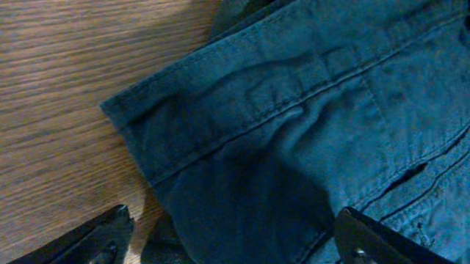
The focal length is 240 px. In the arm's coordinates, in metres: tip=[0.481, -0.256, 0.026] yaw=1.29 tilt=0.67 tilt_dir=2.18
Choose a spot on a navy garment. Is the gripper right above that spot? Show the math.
Navy garment: at (302, 122)
Going straight down, the gripper lands at: (232, 218)
Gap right in the image ≈ 0.028 m
Gap up in the image ≈ 0.039 m
Image right, in the arm's axes = (cos(yaw), sin(yaw)) = (cos(1.29), sin(1.29)) = (0.277, 0.961)
Image up, in the arm's axes = (-sin(yaw), cos(yaw)) = (-0.961, 0.277)
Move = gap right * image right + gap up * image up = 0.028 * (0.277, 0.961) + 0.039 * (-0.961, 0.277) = (-0.030, 0.038) m
Goal = tip + move = (0.481, -0.256) + (-0.030, 0.038) = (0.451, -0.218) m
Length of the move = sqrt((-0.030)^2 + 0.038^2) = 0.048 m
Lined up (within 0.02 m)? 0.048 >= 0.02, so no
